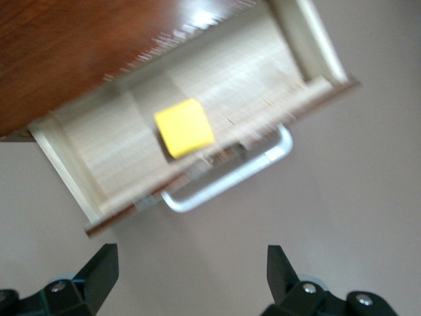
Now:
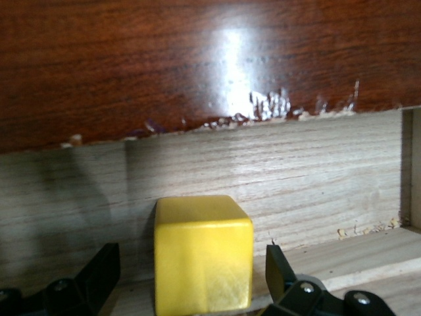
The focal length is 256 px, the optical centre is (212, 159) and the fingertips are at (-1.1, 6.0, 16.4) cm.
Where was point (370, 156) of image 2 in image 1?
[265, 51]
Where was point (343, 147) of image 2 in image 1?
[245, 53]
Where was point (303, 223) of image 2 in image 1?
[245, 106]
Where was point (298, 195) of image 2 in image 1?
[234, 91]
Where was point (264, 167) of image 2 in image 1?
[202, 82]
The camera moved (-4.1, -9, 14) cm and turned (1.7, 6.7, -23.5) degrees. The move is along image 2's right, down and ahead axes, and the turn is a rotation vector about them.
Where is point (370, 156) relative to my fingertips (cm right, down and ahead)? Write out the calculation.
Match in image 1: (265, 51)
Lens distortion: small
Without the rotation = (265, 51) rotated by (-1.7, -6.7, 23.5) degrees = (270, 85)
Disparity in x = 270 − 370 = -100 px
Pixels from centre = 270 − 212 = 58 px
Depth = (focal length × move right − pixels from centre × move ahead) ÷ disparity = (256 × (-4.1) − 58 × 14) ÷ (-100) = (-1049.6 − 812) ÷ (-100) = -1861.6 ÷ (-100) = 18.6 cm
Right of the camera ≈ 11.7 cm
Down from the camera ≈ -0.2 cm
From the fingertips = (right, down, depth) − fingertips = (11.7, -0.2, 18.6) − (-1.1, 6.0, 16.4) = (12.8, -6.2, 2.2) cm
Between the fingers? no
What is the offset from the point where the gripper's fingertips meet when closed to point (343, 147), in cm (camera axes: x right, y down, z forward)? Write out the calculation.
Match in image 1: (245, 53)
Lens distortion: small
Without the rotation = (245, 53) rotated by (-1.7, -6.7, 23.5) degrees = (252, 79)
Disparity in x = 252 − 343 = -91 px
Pixels from centre = 252 − 212 = 40 px
Depth = (focal length × move right − pixels from centre × move ahead) ÷ disparity = (256 × (-4.1) − 40 × 14) ÷ (-91) = (-1049.6 − 560) ÷ (-91) = -1609.6 ÷ (-91) = 17.7 cm
Right of the camera = (x − centre x) × depth ÷ focal length = (343 − 212) × 17.7 ÷ 256 = 9.1 cm
Down from the camera = (y − centre y) × depth ÷ focal length = (147 − 159) × 17.7 ÷ 256 = -0.8 cm
From the fingertips = (right, down, depth) − fingertips = (9.1, -0.8, 17.7) − (-1.1, 6.0, 16.4) = (10.2, -6.8, 1.3) cm
Between the fingers? no
